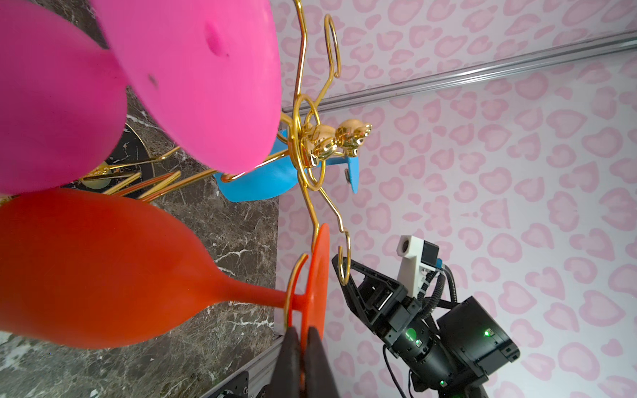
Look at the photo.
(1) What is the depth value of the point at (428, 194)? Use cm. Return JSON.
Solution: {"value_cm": 74.2}
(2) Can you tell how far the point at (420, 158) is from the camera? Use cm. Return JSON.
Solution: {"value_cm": 76.5}
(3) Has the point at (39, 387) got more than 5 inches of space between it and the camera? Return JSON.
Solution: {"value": true}
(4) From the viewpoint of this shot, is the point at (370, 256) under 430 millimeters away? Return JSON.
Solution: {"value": false}
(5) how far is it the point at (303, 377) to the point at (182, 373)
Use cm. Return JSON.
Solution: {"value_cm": 45.3}
